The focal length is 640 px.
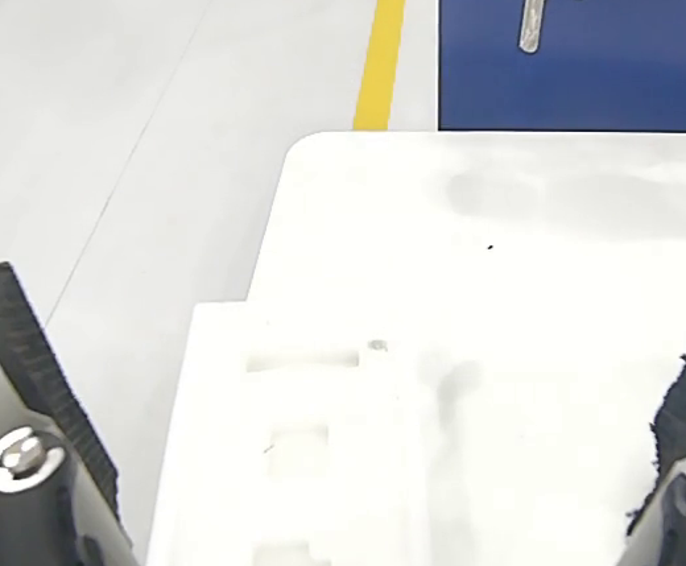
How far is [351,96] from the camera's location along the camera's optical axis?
186.2 cm

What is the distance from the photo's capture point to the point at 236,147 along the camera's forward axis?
5.785ft

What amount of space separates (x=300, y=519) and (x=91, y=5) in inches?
96.22

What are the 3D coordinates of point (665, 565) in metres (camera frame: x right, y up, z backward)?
(0.040, -0.035, -0.076)

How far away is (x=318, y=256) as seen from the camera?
66.4 centimetres

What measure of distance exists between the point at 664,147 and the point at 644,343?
0.290 m

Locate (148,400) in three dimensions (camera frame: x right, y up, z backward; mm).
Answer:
(-395, -239, -1296)

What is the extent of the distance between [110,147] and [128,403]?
0.854 m

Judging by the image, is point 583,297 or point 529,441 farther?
point 583,297

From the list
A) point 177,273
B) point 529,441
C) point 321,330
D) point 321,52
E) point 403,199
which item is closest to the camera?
point 529,441

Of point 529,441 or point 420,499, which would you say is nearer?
point 420,499

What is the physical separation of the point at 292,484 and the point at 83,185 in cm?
147.7

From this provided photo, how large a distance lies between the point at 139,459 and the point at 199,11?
1.678 metres

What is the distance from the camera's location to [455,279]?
2.049 feet

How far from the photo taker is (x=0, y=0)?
2.491 meters

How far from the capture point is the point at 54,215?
166.8 cm

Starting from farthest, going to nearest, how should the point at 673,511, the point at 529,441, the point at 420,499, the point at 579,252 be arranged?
the point at 579,252 → the point at 529,441 → the point at 420,499 → the point at 673,511

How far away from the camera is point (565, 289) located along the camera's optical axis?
23.68 inches

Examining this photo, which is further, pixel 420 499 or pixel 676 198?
pixel 676 198

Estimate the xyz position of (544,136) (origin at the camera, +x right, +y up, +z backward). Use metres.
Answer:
(0.243, 0.177, -0.751)

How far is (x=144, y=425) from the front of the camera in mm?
1263

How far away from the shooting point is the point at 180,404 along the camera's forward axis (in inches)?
20.60

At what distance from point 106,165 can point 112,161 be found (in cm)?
2.1
